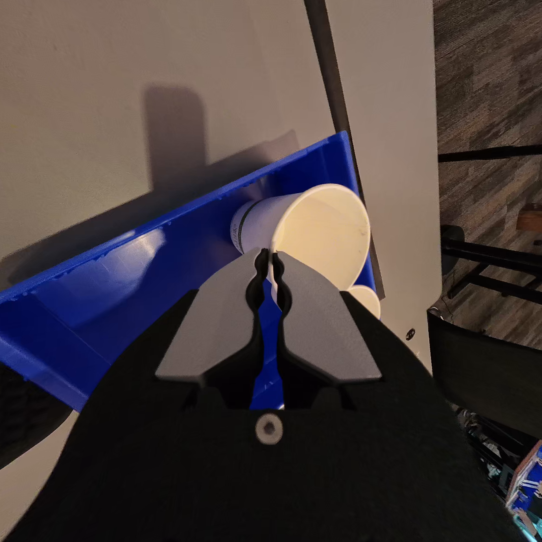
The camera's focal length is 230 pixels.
Distance from the blue bin at [123, 281] to the single cup at [316, 234], in centimeters? A rough figure will do.
=> 19 cm
For this image, determine the depth of pixel [138, 188]. (in centimeters) A rough figure will do.
=> 21 cm
Depth estimate for the single cup at [316, 234], please. (in centimeters) A rough figure will do.
=> 19 cm
